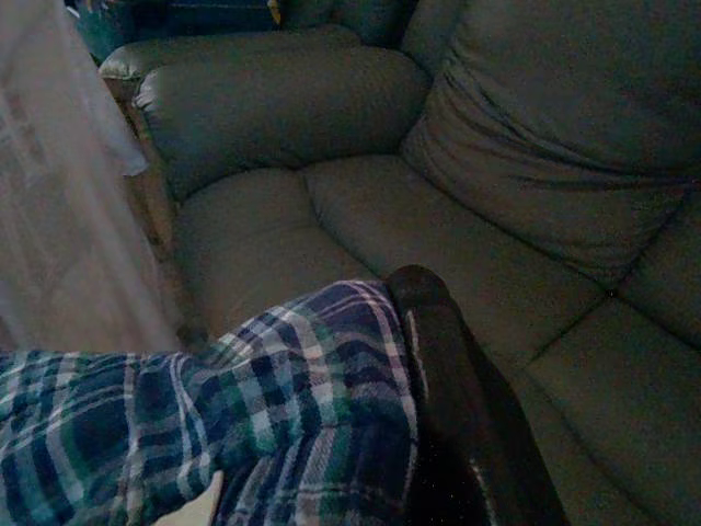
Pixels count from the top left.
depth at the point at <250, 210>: 69.8 centimetres.
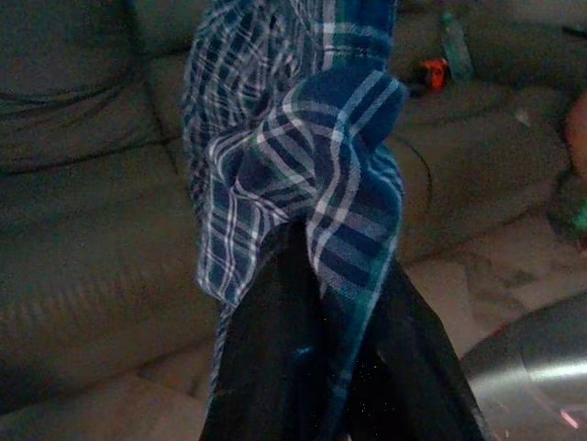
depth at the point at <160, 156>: 93.2 centimetres.
